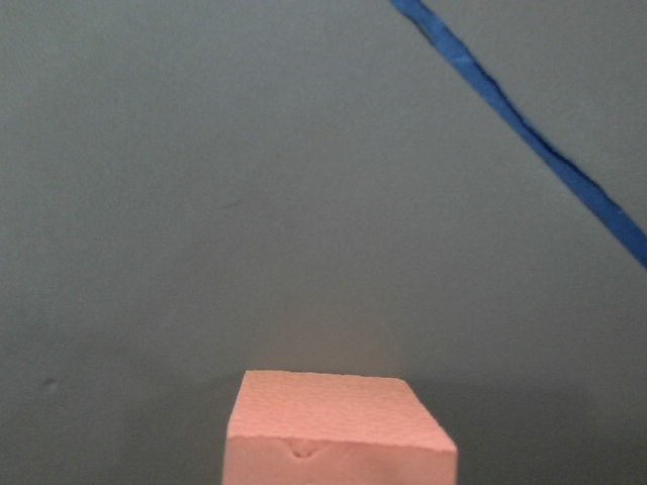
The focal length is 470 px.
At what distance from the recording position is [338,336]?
17.5cm

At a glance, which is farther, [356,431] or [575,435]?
[575,435]

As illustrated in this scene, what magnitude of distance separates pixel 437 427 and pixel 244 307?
0.079 m

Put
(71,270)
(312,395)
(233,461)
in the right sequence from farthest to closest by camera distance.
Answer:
(71,270) > (312,395) > (233,461)

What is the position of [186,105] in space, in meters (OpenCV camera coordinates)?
(-0.051, -0.051, 0.173)

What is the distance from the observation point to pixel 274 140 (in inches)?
6.88

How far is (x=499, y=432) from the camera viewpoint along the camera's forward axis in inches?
7.03

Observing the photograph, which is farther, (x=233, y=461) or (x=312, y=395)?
(x=312, y=395)

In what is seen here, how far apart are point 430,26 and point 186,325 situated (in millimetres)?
145

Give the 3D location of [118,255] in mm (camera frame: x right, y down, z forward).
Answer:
(-75, 4, 171)

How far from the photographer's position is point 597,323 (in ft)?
0.593

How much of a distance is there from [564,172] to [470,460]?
116mm

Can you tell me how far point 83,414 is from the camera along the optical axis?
0.171 meters

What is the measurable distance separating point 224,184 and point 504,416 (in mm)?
137

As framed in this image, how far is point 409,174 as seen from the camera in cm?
17.7

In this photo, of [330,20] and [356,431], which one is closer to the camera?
[356,431]

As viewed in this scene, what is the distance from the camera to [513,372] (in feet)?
0.587

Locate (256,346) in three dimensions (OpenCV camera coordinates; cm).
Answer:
(-2.5, 3.7, 17.4)

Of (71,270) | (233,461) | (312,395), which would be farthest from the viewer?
(71,270)

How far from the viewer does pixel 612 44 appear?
182 millimetres

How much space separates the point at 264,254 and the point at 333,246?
26 millimetres

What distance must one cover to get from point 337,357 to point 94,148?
0.385 ft

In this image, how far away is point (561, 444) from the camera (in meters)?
0.180
